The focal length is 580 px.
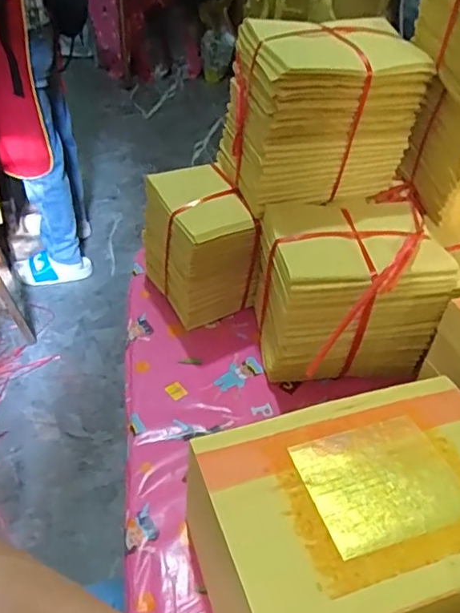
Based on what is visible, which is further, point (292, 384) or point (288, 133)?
point (292, 384)

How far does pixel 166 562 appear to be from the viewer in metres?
0.49

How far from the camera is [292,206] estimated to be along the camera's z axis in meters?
0.62

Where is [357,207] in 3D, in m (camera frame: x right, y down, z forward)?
(0.139, -0.109, 0.642)

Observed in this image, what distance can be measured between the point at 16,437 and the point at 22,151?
81.8 centimetres

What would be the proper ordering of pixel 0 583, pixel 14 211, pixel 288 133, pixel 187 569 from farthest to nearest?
pixel 14 211, pixel 288 133, pixel 187 569, pixel 0 583

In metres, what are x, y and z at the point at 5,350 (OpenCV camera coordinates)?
(-0.631, 0.124, 1.624)

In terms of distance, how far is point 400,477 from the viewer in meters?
0.43

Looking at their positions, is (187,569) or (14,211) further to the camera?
(14,211)

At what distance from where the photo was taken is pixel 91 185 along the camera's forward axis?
216.4 cm

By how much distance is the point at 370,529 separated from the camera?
1.298ft

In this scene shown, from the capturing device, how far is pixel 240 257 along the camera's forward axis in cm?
63.7

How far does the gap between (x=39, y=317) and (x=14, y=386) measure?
0.24 metres

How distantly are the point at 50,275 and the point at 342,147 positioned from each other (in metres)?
1.40

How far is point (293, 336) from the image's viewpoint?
575mm

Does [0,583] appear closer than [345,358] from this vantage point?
Yes

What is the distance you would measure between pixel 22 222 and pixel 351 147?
1.70 metres

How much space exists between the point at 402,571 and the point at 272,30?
0.48m

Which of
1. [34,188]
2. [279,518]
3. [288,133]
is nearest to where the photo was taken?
[279,518]

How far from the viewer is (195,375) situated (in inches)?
25.12

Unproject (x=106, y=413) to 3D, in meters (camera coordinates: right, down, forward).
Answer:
(-0.310, 0.268, 1.460)

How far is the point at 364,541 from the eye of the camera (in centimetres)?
39.0

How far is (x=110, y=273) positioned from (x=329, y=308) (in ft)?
4.73
